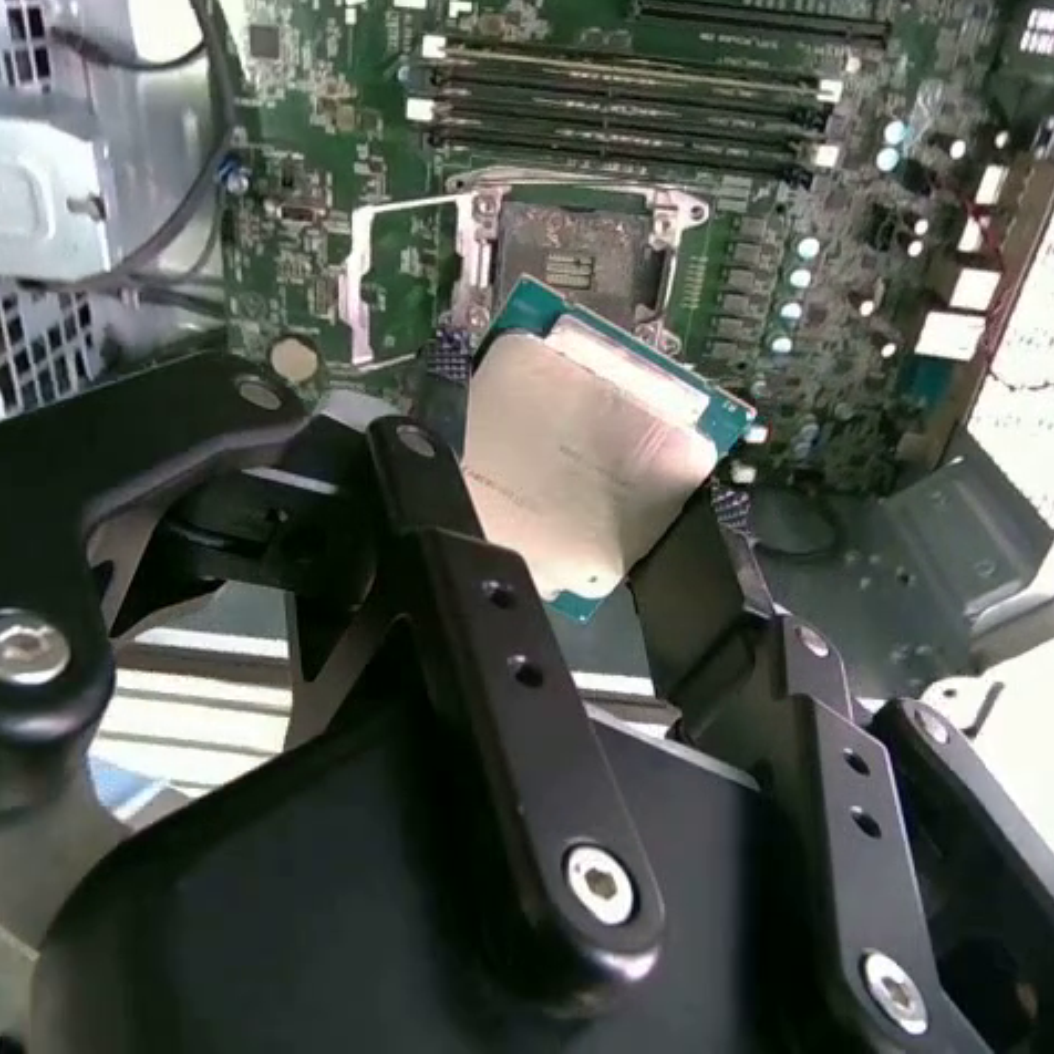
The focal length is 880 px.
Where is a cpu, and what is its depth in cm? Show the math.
Position in the image: (594, 457)
Edges: (467, 392), (674, 521)
Size in the image = sqrt((674 - 467)**2 + (521 - 392)**2) = 244 px
Real size ~ 4.2 cm
Depth = focal length * real size / size in the image = 880 * 4.2 / 244 = 15.1 cm
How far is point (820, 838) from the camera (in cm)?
7.9
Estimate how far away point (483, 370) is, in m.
0.14
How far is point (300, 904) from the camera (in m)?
0.06
